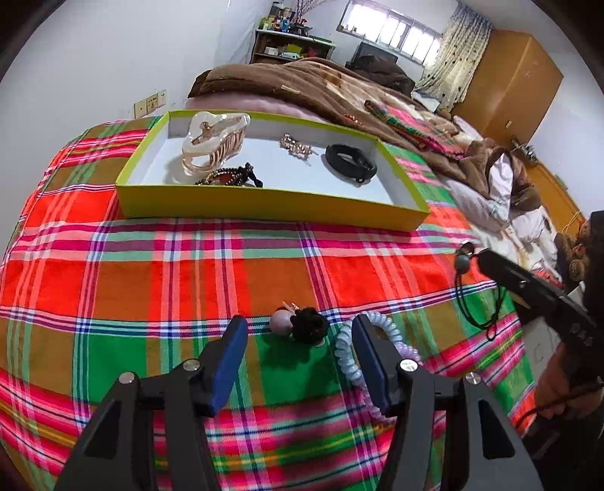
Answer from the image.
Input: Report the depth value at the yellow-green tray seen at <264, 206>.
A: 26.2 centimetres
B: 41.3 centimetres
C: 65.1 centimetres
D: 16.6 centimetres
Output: D
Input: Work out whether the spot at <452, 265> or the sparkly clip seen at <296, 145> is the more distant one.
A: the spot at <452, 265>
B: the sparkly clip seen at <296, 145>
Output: B
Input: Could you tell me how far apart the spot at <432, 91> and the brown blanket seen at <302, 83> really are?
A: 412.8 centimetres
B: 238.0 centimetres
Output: B
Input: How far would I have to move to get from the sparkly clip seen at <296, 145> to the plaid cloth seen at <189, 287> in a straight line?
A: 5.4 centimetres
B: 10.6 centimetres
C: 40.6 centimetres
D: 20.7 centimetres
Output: D
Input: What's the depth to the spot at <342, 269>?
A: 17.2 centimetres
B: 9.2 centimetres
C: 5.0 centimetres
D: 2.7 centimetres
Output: A
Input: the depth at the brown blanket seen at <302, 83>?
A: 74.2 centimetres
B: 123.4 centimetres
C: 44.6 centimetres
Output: C
